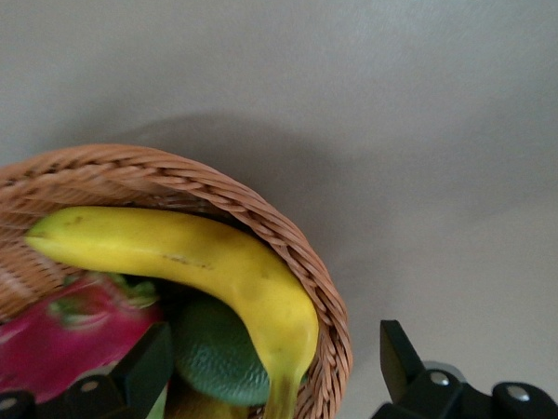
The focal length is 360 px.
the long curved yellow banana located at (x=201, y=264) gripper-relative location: Left by 1.5 in / up by 1.0 in / forward by 0.6 in.
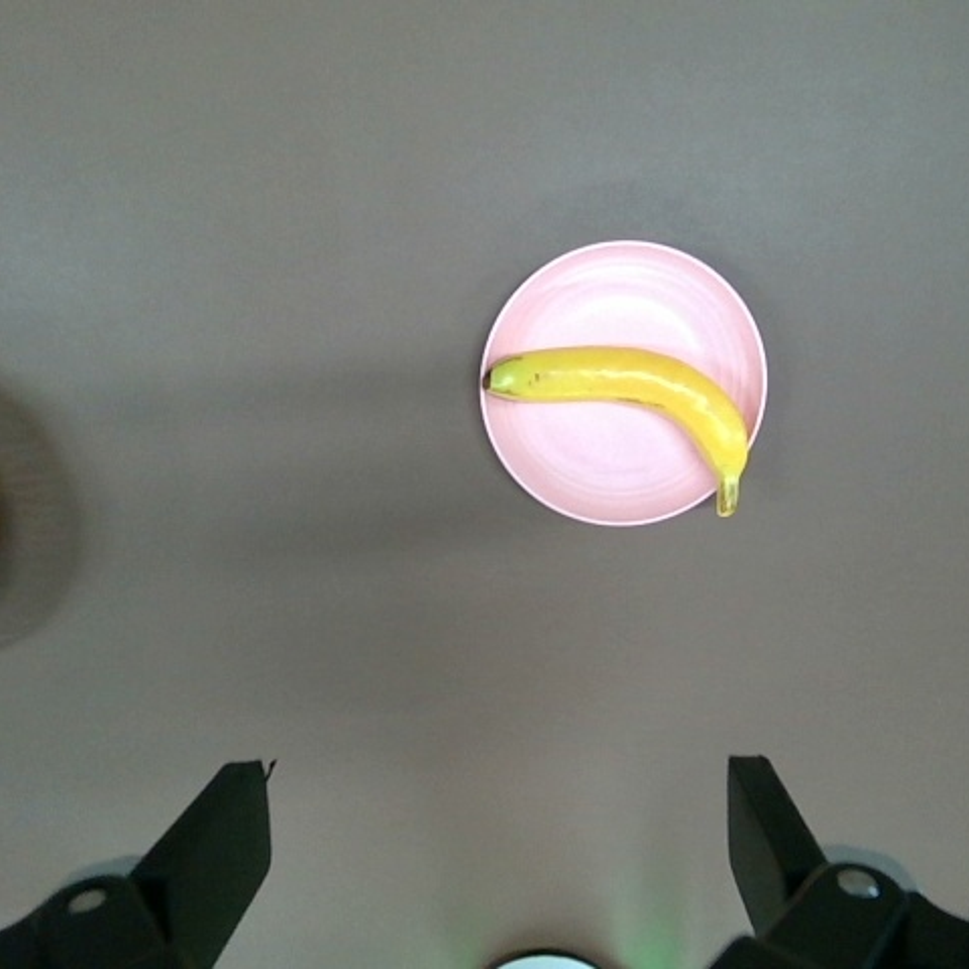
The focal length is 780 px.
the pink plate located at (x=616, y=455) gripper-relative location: Right by 2.5 in / up by 1.4 in / forward by 16.2 in.
